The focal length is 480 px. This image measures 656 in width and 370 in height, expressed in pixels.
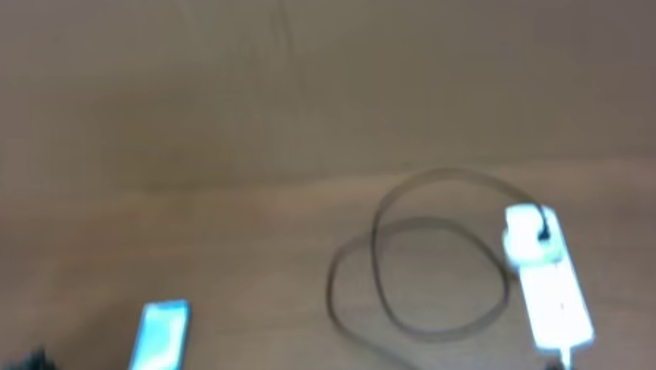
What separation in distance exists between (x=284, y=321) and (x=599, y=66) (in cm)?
55.8

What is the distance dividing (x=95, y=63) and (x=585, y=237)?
0.779 m

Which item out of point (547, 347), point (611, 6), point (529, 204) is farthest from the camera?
point (529, 204)

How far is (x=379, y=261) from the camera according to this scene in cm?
70.8

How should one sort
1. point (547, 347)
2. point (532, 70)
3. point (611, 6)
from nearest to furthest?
point (547, 347) → point (611, 6) → point (532, 70)

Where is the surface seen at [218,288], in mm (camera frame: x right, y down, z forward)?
(-173, 164, 732)

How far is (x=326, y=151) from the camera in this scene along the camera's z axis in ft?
2.702

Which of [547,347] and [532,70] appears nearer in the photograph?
[547,347]

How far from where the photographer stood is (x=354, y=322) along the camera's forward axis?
0.645 metres

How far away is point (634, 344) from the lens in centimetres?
55.5

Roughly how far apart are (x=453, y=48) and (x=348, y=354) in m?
0.438

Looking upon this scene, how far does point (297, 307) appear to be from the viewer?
0.677m

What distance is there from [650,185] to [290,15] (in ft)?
1.880

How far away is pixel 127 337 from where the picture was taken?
69.9 centimetres

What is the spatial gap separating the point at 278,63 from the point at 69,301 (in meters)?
0.530

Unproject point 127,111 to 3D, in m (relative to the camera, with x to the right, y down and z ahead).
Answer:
(-0.347, -0.126, 0.810)

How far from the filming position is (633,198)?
69.7cm

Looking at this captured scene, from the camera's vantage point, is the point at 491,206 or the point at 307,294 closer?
the point at 307,294

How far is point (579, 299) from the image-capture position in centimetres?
58.2

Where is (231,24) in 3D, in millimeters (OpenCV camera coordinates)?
(-138, -227, 680)

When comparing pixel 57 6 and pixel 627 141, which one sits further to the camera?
pixel 627 141

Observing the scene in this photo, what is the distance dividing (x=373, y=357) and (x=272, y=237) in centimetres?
27.1

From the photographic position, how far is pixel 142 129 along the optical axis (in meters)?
0.833
